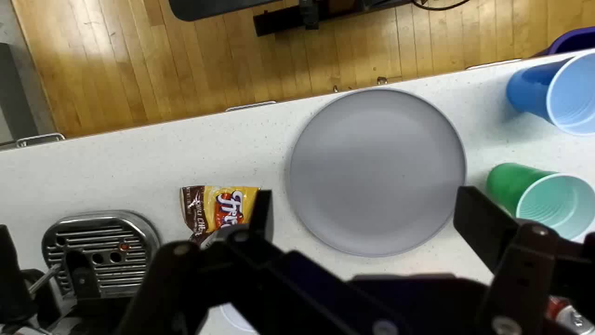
**Please tell me the depth of the spot at (271, 34) as seen from the camera.
[a] 131.3 cm [b] 69.4 cm [c] 36.6 cm**
a

**Compute the depth of the spot at (487, 159) in camera coordinates.
[a] 50.5 cm [b] 28.6 cm [c] 9.2 cm [d] 16.2 cm**
a

**Determine whether the spot at (495, 76) is located at a distance greater than 120 cm from the camera.
[a] Yes [b] No**
b

**Is the spot at (533, 175) further back in the scene than the spot at (15, 83)?
[a] No [b] Yes**
a

**How do the spot at (577, 260) and the spot at (449, 40) compare, which is closer to the camera?
[a] the spot at (449, 40) [b] the spot at (577, 260)**
b

